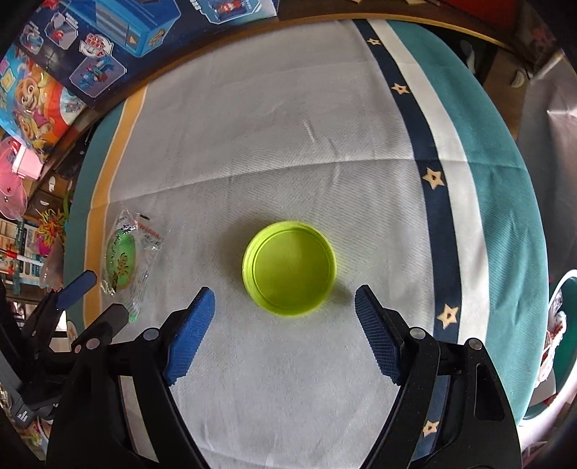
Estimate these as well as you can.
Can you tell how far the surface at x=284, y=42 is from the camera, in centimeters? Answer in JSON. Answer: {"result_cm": 19.0}
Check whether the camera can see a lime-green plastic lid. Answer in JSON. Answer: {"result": true}
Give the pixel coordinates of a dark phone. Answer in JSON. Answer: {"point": null}
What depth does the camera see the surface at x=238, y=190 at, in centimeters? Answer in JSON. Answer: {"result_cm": 15.9}
